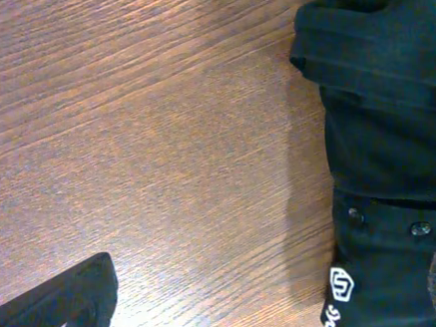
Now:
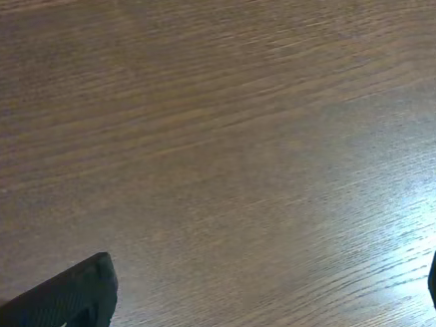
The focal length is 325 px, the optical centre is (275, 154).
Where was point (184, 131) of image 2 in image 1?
[47, 120]
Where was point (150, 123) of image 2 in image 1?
[6, 116]
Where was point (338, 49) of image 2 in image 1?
[209, 2]
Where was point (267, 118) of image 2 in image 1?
[141, 92]
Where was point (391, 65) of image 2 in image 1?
[277, 12]
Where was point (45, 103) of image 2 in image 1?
out of view
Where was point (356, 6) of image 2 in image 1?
out of view
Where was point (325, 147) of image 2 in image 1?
[215, 115]
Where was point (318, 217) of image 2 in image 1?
[223, 193]
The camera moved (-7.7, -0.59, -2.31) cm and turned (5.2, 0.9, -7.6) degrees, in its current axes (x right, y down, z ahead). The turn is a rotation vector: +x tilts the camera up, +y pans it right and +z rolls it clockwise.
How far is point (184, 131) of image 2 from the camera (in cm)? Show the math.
In image 1: (47, 120)
Lens distortion: small
Corrected for the turn = (47, 120) rotated by (-5.2, -0.9, 7.6) degrees = (46, 119)
Disparity in x = 46 - 184 = -138 px
Pixels from centre = 46 - 275 = -229 px
Depth = (focal length * move right - pixels from centre * move ahead) / disparity = (325 * (-7.7) - (-229) * (-2.31)) / (-138) = (-2502.5 - 528.99) / (-138) = -3031.49 / (-138) = 22.0 cm
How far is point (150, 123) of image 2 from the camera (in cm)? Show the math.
In image 1: (6, 116)
Lens distortion: small
Corrected for the turn = (6, 116) rotated by (-5.2, -0.9, 7.6) degrees = (6, 110)
Disparity in x = 6 - 150 = -144 px
Pixels from centre = 6 - 275 = -269 px
Depth = (focal length * move right - pixels from centre * move ahead) / disparity = (325 * (-7.7) - (-269) * (-2.31)) / (-144) = (-2502.5 - 621.39) / (-144) = -3123.89 / (-144) = 21.7 cm
